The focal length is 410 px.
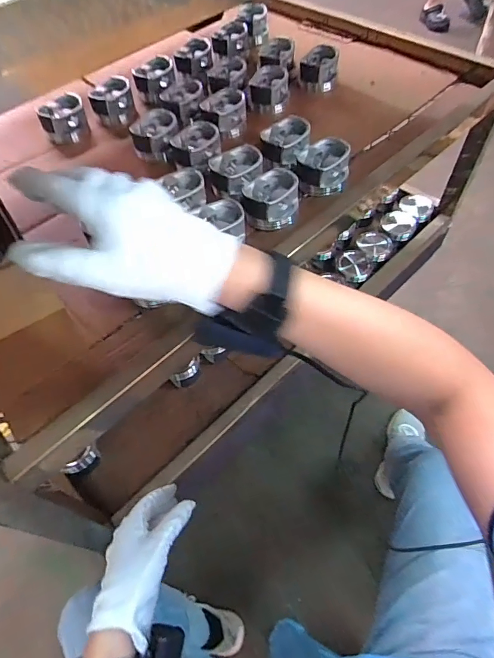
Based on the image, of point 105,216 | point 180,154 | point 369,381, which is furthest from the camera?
point 180,154

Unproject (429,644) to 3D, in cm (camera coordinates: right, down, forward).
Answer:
(22.5, 38.9, 50.7)

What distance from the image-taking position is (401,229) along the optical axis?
91.0 centimetres

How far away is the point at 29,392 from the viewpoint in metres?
0.442

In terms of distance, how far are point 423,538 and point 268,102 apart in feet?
2.521

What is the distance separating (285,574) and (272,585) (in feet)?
0.140

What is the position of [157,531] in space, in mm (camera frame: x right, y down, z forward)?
(-90, 202, 411)

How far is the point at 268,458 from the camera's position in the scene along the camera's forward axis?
3.718 ft

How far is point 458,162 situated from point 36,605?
4.872 feet

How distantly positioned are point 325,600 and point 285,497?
25.4 centimetres

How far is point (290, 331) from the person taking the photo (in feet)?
0.982

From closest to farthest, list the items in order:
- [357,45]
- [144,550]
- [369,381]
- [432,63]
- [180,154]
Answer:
1. [369,381]
2. [144,550]
3. [180,154]
4. [432,63]
5. [357,45]

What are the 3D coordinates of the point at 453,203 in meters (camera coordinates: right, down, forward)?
(0.452, -0.274, 0.899)

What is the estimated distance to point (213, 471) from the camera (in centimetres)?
114.1

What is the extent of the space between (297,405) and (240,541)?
1.284 ft

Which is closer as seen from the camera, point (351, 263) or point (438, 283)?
point (351, 263)

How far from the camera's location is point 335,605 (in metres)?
1.012

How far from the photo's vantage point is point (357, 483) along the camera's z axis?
1149 millimetres

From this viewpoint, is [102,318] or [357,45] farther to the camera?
[357,45]

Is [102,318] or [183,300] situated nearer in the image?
[183,300]

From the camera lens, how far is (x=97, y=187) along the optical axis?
0.264 meters

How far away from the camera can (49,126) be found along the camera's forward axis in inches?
26.99

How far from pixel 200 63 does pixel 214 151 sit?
10.38 inches
